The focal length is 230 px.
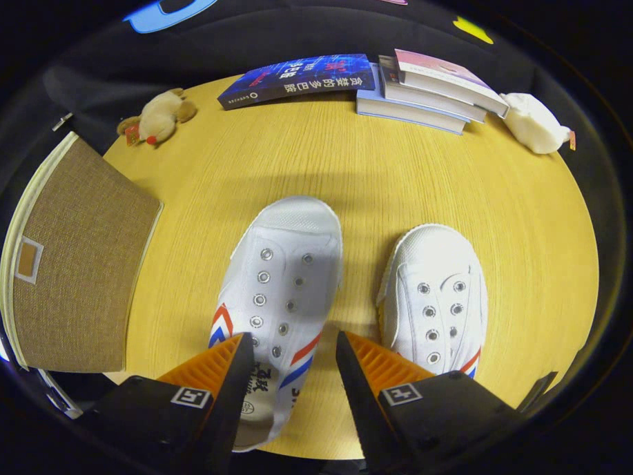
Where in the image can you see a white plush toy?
(533, 123)

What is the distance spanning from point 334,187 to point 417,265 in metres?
0.127

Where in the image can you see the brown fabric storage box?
(76, 265)

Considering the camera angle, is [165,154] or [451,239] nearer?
[451,239]

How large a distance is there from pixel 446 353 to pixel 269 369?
0.398 feet

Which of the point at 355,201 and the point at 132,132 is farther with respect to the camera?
the point at 132,132

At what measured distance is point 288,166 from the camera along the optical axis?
25.0cm

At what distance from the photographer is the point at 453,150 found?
0.794ft

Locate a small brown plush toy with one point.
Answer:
(157, 117)

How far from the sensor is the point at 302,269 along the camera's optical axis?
0.157m

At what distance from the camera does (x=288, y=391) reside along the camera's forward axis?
0.122 metres

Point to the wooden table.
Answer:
(402,189)

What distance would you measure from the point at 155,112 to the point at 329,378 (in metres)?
0.549

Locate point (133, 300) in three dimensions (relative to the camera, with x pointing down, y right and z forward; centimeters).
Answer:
(8.8, -22.4, 20.2)

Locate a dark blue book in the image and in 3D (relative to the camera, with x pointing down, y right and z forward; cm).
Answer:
[297, 79], at (-27.8, -2.1, 26.3)

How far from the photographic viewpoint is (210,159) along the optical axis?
0.910 ft

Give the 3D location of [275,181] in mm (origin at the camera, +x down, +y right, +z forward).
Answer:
(-71, -44, 243)

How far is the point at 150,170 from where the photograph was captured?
294 millimetres

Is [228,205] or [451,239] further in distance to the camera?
[228,205]

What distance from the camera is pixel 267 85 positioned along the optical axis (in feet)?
0.913

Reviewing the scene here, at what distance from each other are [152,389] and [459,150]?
385 mm

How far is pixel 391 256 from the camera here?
170 millimetres
